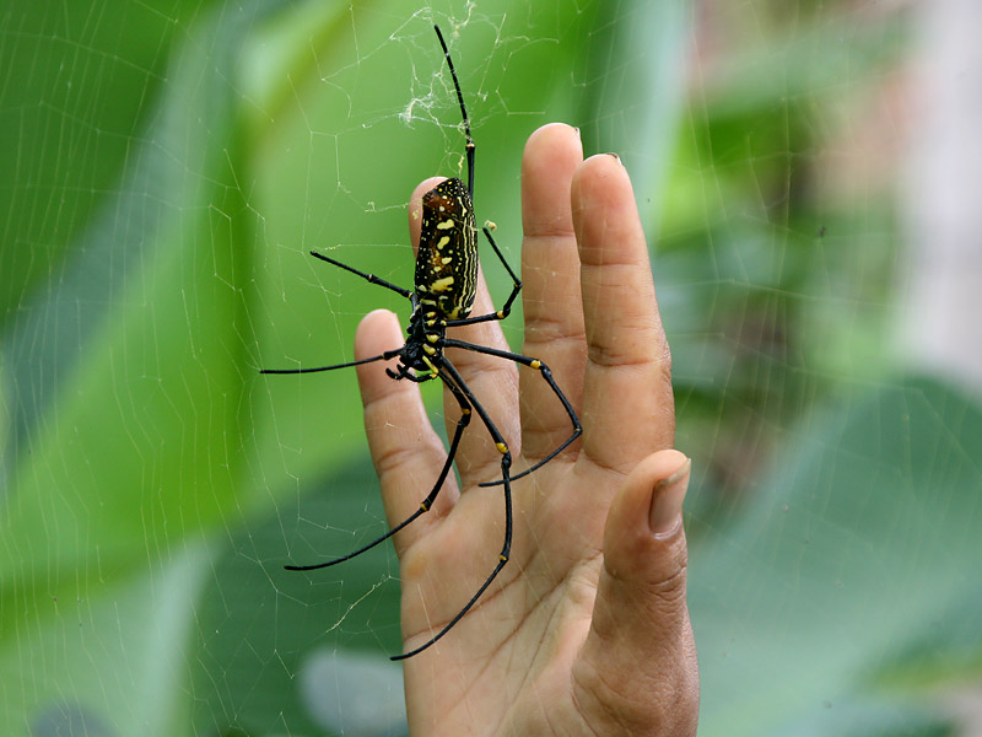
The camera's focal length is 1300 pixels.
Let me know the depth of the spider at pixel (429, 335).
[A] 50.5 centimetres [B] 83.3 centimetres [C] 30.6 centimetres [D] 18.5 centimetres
C
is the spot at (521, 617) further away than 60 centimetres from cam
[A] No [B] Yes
A
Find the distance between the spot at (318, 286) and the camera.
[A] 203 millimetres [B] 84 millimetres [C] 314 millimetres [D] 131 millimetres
C
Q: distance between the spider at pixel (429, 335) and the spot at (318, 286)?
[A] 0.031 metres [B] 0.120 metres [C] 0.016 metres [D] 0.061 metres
A
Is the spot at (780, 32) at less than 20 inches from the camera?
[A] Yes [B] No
A
